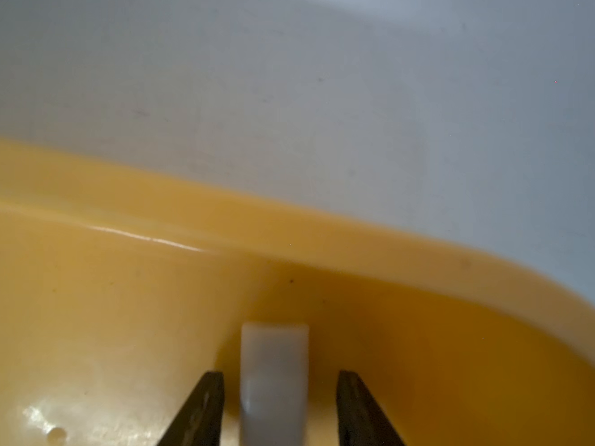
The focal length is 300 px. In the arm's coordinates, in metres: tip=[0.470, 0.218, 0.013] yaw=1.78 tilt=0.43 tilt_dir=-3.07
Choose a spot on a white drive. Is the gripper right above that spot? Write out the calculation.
White drive: pixel (273, 415)
Where the gripper would land: (273, 390)
Offset right in the image ≈ 0.000 m
Offset up in the image ≈ -0.003 m
Image right, in the arm's axes = (cos(yaw), sin(yaw)) = (cos(1.78), sin(1.78)) = (-0.208, 0.978)
Image up, in the arm's axes = (-sin(yaw), cos(yaw)) = (-0.978, -0.208)
Move = offset right * image right + offset up * image up = 0.000 * (-0.208, 0.978) + (-0.003) * (-0.978, -0.208) = (0.003, 0.001) m
New position = tip + move = (0.470, 0.218) + (0.003, 0.001) = (0.473, 0.219) m
Distance to move = sqrt(0.003^2 + 0.001^2) = 0.003 m
Lined up (within 0.02 m)? 0.003 < 0.02, so yes
